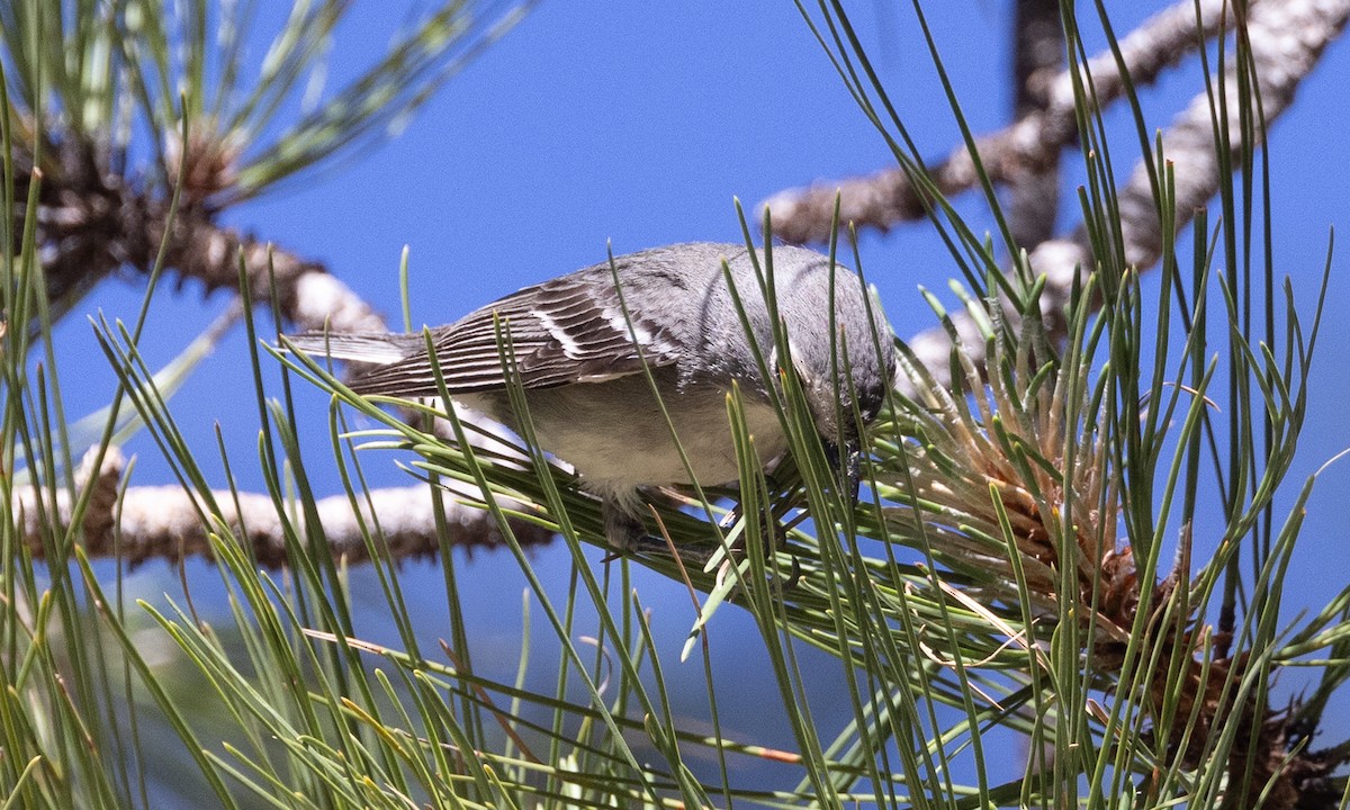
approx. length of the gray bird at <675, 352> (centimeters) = 12.3
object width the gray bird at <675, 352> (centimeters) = 5.9
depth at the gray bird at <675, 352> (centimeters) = 36.4
